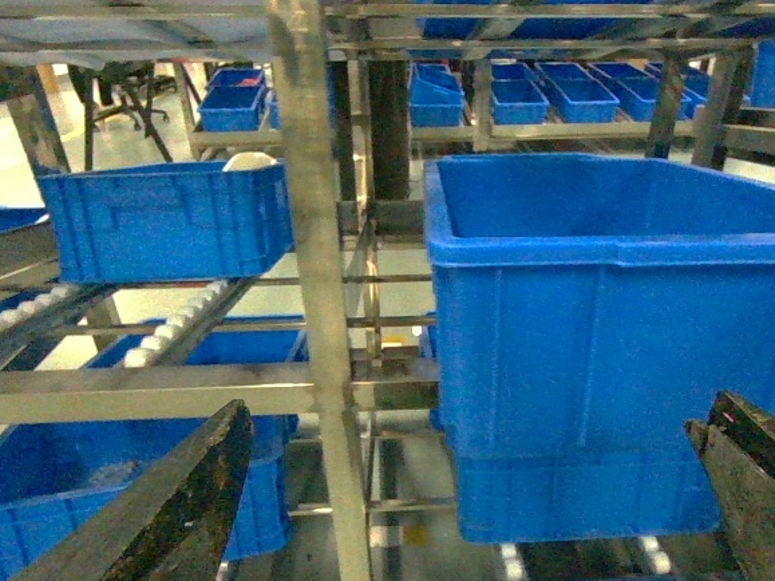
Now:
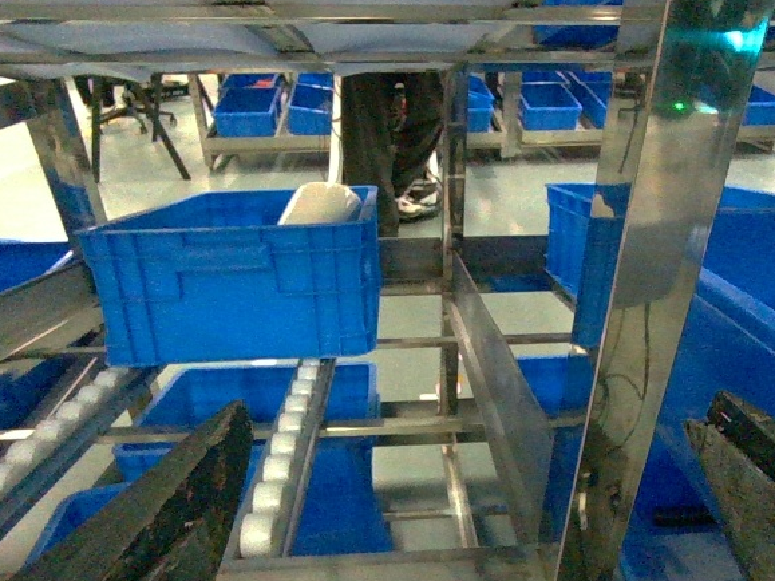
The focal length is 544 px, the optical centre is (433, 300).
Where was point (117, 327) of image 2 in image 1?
[67, 252]
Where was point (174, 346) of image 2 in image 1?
[111, 266]
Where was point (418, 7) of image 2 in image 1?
[251, 7]
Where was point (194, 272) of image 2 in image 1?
[124, 208]
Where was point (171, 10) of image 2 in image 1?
[79, 9]
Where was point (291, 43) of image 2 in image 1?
[193, 35]
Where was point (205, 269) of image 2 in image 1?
[132, 206]
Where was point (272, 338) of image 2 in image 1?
[186, 261]
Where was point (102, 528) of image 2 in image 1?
on the gripper
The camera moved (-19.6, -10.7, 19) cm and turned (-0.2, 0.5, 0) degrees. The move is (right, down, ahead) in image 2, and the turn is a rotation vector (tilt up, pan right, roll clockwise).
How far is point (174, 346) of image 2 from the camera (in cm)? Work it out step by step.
In image 1: (111, 266)
Lens distortion: small
Corrected for the turn = (111, 266) rotated by (0.2, -0.5, 0) degrees = (104, 264)
Shift in y = 264 - 346 = -82 px
Pixels from centre = 264 - 300 = -36 px
Depth = (focal length × move down - pixels from centre × move ahead) / shift = (544 × (-10.7) - (-36) × 19) / (-82) = (-5820.8 - (-684)) / (-82) = -5136.8 / (-82) = 62.6 cm
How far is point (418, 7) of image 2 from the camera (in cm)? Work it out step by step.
In image 1: (251, 7)
Lens distortion: small
Corrected for the turn = (251, 7) rotated by (0.2, -0.5, 0) degrees = (245, 4)
Shift in x = 245 - 418 = -173 px
Pixels from centre = 245 - 433 = -188 px
Depth = (focal length × move right - pixels from centre × move ahead) / shift = (544 × (-19.6) - (-188) × 19) / (-173) = (-10662.4 - (-3572)) / (-173) = -7090.4 / (-173) = 41.0 cm
